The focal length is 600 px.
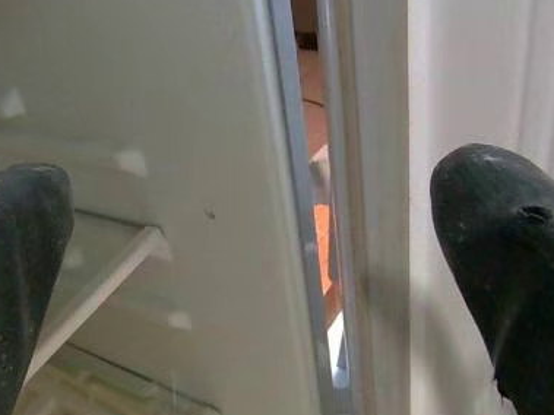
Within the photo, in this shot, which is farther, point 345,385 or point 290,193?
point 345,385

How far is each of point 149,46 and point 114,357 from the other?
1.025 feet

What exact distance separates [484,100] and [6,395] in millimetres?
197

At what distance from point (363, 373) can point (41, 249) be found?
327 millimetres

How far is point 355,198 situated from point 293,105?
0.057m

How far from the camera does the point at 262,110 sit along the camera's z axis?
0.932 ft

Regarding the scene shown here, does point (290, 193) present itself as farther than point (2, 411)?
Yes

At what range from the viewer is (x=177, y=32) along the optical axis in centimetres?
27.3

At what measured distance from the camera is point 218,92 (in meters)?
0.288

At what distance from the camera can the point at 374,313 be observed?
0.346 metres

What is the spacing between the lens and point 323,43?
0.821 ft

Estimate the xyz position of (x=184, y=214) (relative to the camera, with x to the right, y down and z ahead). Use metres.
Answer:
(-0.056, 0.003, 0.356)

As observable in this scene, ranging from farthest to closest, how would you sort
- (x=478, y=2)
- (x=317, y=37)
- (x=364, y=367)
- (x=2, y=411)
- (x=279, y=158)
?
(x=364, y=367) → (x=279, y=158) → (x=317, y=37) → (x=478, y=2) → (x=2, y=411)

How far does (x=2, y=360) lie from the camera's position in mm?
72

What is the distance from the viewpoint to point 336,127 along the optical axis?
10.89 inches

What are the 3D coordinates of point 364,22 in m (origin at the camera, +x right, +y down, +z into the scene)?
(0.035, -0.074, 0.236)

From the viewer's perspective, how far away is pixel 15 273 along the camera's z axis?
7.4 centimetres

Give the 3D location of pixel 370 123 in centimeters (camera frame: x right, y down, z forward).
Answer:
(4.1, -3.8, 26.7)

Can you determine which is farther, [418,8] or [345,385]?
[345,385]

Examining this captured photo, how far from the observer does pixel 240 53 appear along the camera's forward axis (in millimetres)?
268

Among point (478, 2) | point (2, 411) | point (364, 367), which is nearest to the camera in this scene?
point (2, 411)

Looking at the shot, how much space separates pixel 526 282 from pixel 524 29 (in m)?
0.139

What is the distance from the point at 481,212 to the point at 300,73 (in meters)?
0.188
